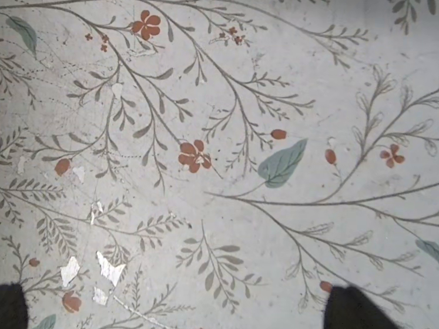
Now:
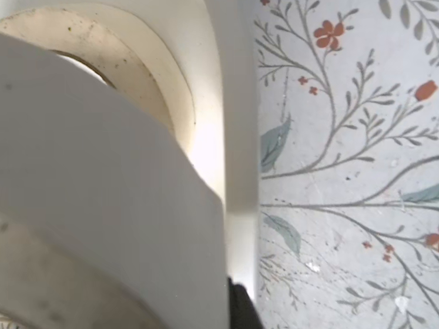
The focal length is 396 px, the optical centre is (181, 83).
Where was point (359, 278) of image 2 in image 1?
[83, 70]
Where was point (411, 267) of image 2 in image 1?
[123, 54]
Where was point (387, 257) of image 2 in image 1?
[104, 46]
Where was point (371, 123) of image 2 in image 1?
out of view
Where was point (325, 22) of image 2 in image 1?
out of view
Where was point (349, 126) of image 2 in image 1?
out of view
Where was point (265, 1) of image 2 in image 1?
out of view
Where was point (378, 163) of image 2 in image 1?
out of view
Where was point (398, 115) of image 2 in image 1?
out of view
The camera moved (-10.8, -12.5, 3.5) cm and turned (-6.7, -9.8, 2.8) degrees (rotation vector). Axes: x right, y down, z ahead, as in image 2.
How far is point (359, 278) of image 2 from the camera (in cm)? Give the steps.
Same point in image 1: (83, 70)
Lens distortion: small, but non-square pixels can throw off triangulation
Estimated depth ≈ 20.1 cm
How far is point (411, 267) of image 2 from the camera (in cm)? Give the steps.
Same point in image 1: (123, 54)
Lens distortion: small, but non-square pixels can throw off triangulation
Estimated depth ≈ 19.3 cm
